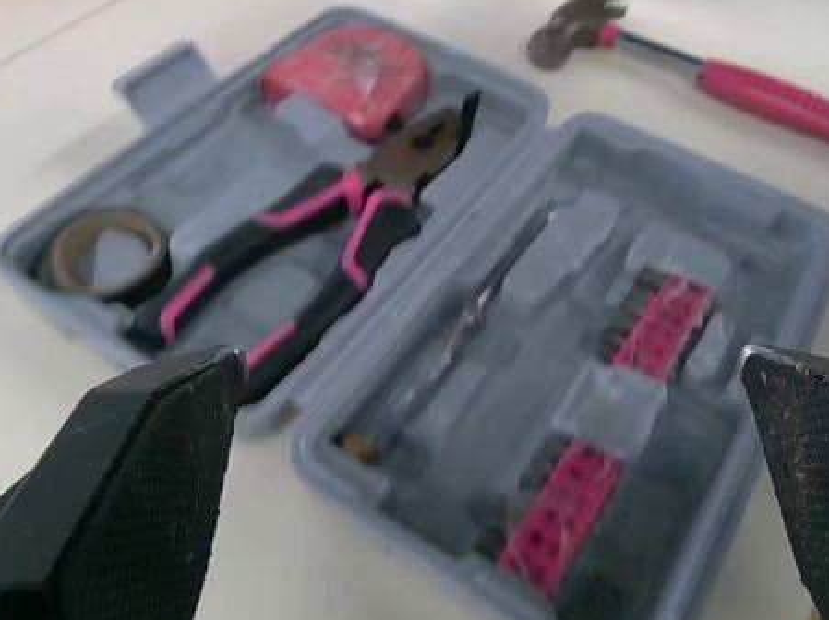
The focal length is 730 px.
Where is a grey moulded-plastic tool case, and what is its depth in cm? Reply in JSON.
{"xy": [630, 227], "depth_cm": 28.1}
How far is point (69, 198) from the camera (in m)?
0.259
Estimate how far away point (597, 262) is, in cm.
26.8
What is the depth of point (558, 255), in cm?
26.2
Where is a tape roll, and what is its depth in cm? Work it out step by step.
Pixel: (76, 240)
Edges: (48, 258), (168, 258)
Apparent span = 168 − 48 = 120 px
Physical span ≈ 4.1 cm
Distance = focal length × physical span / apparent span = 730 × 4.1 / 120 = 24.9 cm
